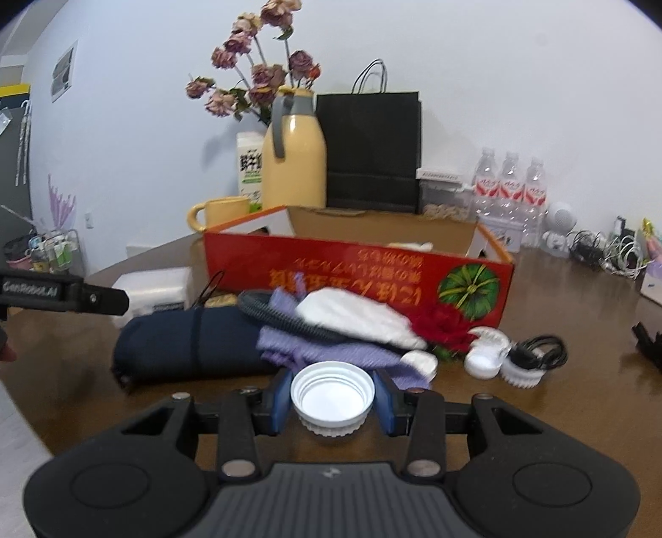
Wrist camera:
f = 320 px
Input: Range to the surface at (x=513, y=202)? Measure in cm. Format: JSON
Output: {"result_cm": 63.9}
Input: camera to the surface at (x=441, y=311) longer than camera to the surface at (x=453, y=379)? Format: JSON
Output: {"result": true}
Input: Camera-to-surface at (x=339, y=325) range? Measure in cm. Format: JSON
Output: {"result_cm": 21.1}
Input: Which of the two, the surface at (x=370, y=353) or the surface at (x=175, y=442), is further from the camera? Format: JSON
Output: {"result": "surface at (x=370, y=353)"}
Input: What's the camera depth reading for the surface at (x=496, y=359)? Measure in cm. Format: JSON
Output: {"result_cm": 21.3}
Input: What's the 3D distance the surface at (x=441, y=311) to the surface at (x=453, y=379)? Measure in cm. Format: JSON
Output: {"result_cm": 5.9}
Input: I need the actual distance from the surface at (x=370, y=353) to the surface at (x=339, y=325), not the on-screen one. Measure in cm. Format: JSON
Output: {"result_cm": 2.9}
